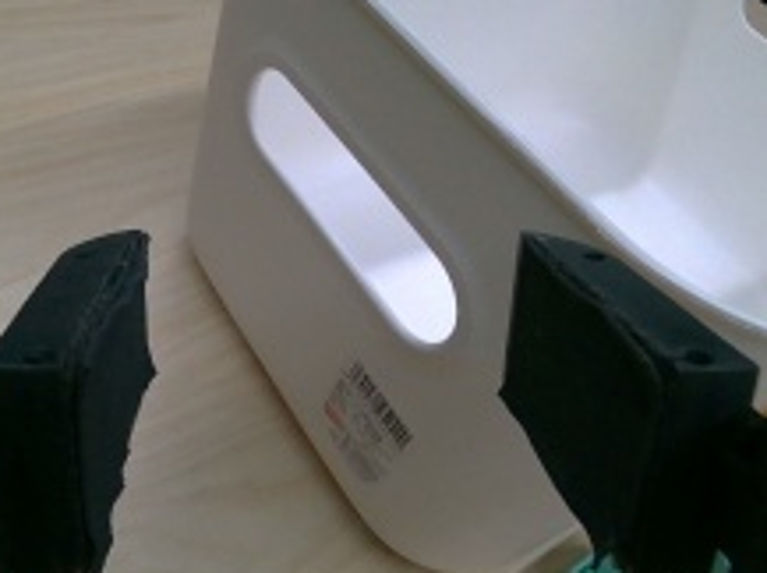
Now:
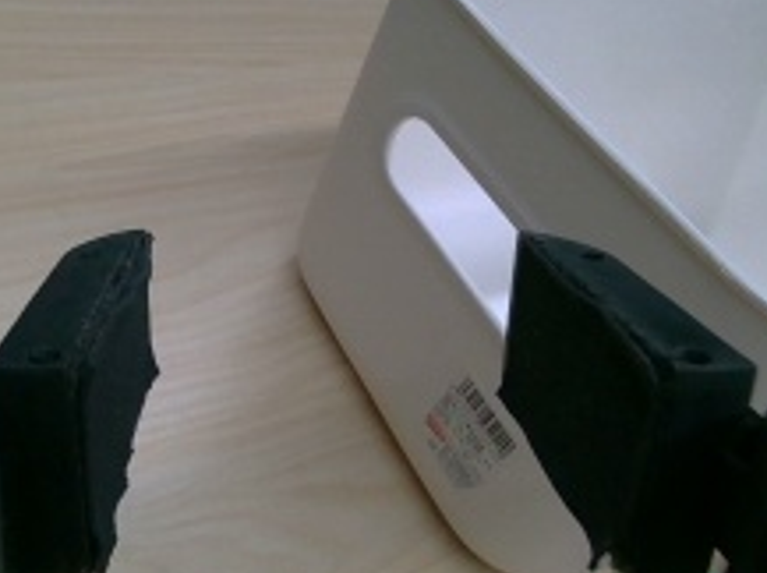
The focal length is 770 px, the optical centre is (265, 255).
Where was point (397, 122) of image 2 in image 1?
[255, 76]
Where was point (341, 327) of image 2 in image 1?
[235, 308]
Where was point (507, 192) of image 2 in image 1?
[368, 149]
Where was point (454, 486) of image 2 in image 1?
[359, 479]
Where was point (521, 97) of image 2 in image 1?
[370, 35]
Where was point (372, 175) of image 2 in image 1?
[240, 137]
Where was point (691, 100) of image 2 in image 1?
[619, 21]
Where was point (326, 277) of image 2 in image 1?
[216, 254]
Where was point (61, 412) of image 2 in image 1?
on the gripper
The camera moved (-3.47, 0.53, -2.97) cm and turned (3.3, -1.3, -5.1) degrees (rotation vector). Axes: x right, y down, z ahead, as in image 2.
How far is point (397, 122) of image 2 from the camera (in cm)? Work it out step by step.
In image 1: (255, 76)
Lens distortion: small
With the camera's turn undone = (255, 76) rotated by (-3.3, 1.3, 5.1) degrees = (286, 123)
Disparity in x = 286 - 397 = -111 px
Pixels from centre = 286 - 265 = 21 px
Depth = (focal length × move right - pixels from centre × move ahead) / disparity = (770 × (-3.47) - 21 × (-2.97)) / (-111) = (-2671.9 - (-62.37)) / (-111) = -2609.53 / (-111) = 23.5 cm
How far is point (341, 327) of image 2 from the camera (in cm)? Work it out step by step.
In image 1: (235, 308)
Lens distortion: small
With the camera's turn undone = (235, 308) rotated by (-3.3, 1.3, 5.1) degrees = (246, 351)
Disparity in x = 246 - 341 = -95 px
Pixels from centre = 246 - 265 = -19 px
Depth = (focal length × move right - pixels from centre × move ahead) / disparity = (770 × (-3.47) - (-19) × (-2.97)) / (-95) = (-2671.9 - 56.43) / (-95) = -2728.33 / (-95) = 28.7 cm
